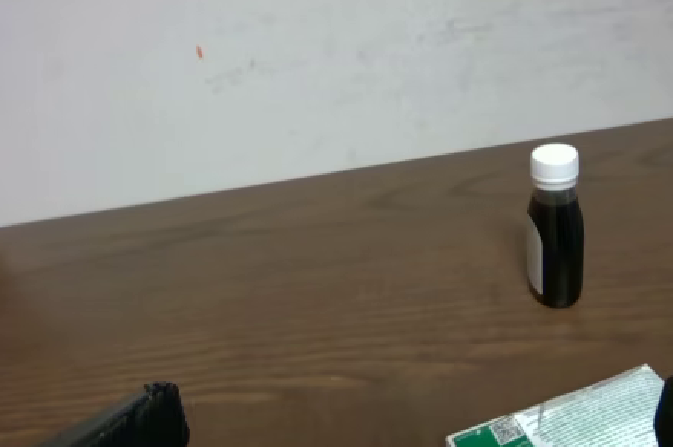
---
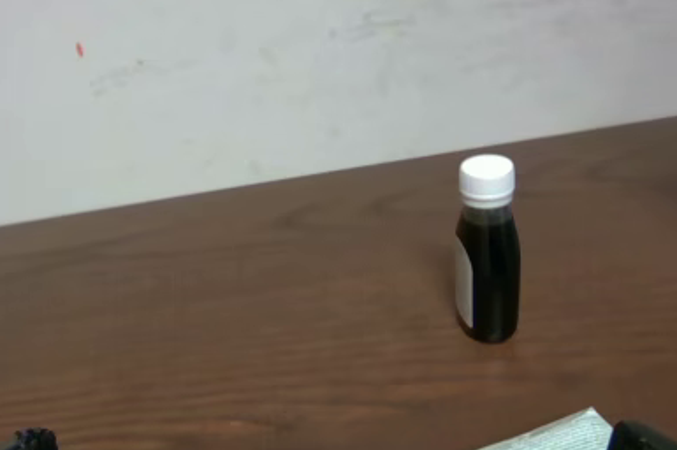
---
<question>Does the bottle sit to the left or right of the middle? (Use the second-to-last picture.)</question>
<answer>right</answer>
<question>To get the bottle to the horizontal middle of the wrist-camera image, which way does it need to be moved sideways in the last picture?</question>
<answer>left</answer>
